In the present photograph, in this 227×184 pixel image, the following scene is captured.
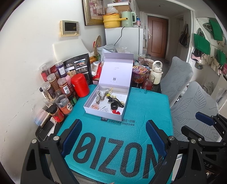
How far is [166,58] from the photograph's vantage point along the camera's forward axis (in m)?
3.081

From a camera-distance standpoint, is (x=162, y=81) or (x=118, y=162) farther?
(x=162, y=81)

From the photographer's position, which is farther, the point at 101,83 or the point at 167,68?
the point at 167,68

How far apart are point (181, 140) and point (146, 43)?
3714 millimetres

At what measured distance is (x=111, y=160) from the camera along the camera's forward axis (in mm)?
305

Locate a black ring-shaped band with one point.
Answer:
[114,106]

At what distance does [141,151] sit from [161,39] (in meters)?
4.186

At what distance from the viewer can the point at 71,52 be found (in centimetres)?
62.2

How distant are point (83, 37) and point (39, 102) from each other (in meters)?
0.747

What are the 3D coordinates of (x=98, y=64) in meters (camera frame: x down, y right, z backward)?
(-0.254, -0.122, -0.668)

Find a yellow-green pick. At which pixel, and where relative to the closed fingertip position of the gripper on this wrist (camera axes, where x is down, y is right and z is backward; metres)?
[108,95], offset (-0.038, -0.030, -0.446)

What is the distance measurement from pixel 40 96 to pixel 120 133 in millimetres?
574

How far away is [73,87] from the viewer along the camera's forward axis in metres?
0.595

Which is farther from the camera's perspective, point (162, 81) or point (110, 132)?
point (162, 81)

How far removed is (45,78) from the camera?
1.454 feet

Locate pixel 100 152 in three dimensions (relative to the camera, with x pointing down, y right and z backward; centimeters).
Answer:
(26.2, -5.9, -33.4)

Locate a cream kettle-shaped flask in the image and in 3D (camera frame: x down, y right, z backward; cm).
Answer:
[156,73], at (-17.2, 34.2, -60.7)

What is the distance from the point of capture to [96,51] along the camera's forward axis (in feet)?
2.554

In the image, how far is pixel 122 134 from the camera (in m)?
0.400

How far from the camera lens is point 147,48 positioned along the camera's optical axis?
331.3 cm

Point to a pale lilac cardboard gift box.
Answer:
(104, 111)

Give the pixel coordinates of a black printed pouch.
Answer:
(78,67)

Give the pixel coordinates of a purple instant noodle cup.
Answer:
(138, 74)
